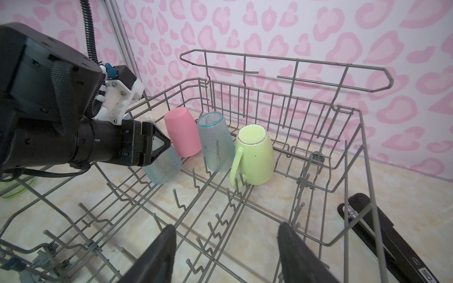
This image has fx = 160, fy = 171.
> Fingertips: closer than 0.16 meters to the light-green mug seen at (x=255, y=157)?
No
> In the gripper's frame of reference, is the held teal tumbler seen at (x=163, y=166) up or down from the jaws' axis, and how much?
Down 0.111 meters
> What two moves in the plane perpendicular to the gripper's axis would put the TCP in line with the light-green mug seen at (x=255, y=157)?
Right 0.059 meters, down 0.070 meters
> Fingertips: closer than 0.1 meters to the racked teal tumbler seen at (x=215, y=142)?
No
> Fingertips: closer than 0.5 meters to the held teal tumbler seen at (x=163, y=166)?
Yes
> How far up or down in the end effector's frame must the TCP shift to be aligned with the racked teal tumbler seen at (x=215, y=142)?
Down 0.068 meters
